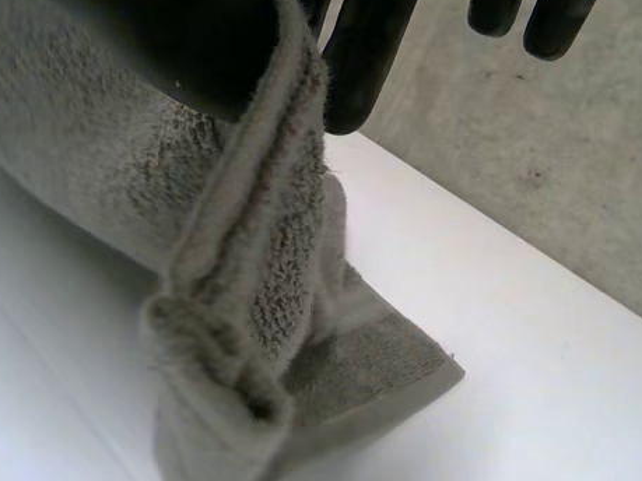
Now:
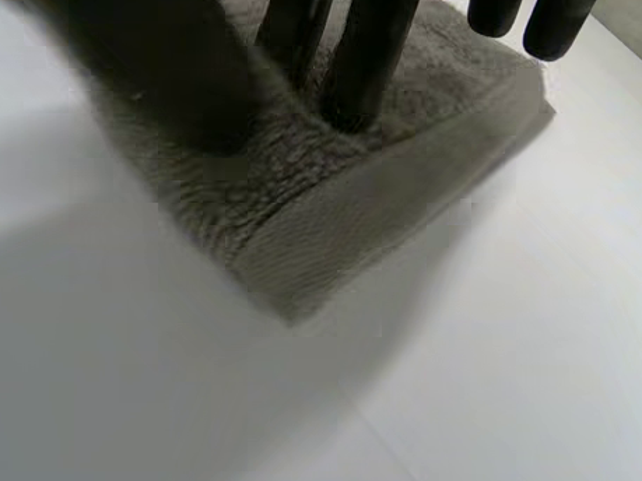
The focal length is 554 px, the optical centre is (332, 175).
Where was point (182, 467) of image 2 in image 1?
out of view
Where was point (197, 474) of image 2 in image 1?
out of view
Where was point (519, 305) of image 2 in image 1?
out of view
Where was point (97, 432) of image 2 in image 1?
out of view
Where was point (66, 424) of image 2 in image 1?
out of view
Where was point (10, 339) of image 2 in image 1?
out of view
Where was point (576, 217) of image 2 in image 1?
out of view
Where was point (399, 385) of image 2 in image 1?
out of view
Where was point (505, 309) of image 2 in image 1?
out of view
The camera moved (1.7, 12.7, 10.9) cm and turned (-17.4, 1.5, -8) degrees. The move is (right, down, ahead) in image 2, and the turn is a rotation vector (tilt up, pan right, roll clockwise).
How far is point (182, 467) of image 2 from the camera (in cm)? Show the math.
In image 1: out of view, so can't triangulate
Estimated depth ≈ 17.4 cm
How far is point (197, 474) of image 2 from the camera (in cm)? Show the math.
In image 1: out of view, so can't triangulate
Estimated depth ≈ 17.4 cm
